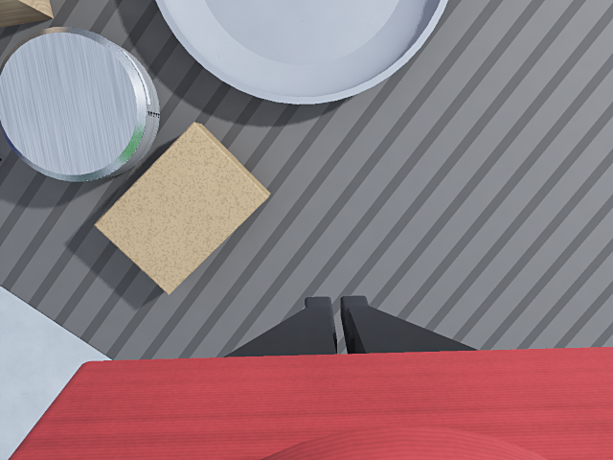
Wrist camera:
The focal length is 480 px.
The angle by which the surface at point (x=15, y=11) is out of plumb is 0 deg.
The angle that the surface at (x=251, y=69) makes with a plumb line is 60 deg.
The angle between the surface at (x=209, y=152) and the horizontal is 0 deg.
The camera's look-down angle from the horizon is 80 deg.
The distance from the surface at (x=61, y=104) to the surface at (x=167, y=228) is 9 cm.
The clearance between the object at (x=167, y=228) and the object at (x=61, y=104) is 1 cm.
